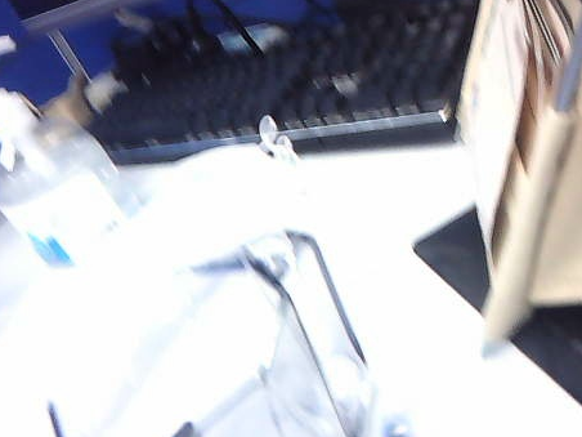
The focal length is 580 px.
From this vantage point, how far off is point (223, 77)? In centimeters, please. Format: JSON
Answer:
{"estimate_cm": 57.2}
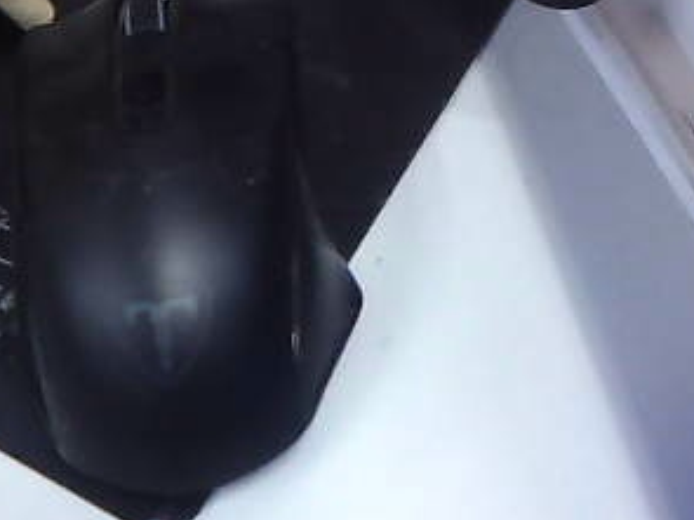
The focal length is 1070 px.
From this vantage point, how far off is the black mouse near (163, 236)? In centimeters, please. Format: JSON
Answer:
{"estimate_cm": 18.3}
